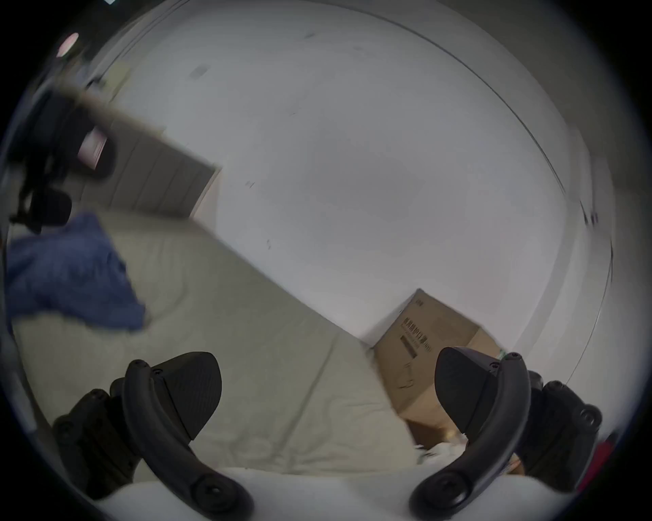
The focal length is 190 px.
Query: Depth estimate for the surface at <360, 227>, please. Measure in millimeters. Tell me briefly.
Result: The surface at <360, 227> is at a depth of 1105 mm.
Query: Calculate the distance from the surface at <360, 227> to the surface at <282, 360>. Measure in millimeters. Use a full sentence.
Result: The surface at <282, 360> lies at a distance from the surface at <360, 227> of about 824 mm.
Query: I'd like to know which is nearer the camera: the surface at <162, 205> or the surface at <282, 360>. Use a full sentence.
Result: The nearer to the camera, of the surface at <162, 205> and the surface at <282, 360>, is the surface at <282, 360>.
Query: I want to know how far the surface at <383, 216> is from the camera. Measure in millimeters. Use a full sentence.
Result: Along the camera's viewing axis, the surface at <383, 216> is 1092 mm out.
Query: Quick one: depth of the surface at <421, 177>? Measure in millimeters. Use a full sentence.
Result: The distance between the lens and the surface at <421, 177> is 1052 mm.
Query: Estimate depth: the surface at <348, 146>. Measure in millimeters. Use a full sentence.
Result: The camera's distance to the surface at <348, 146> comes out to 1042 mm.
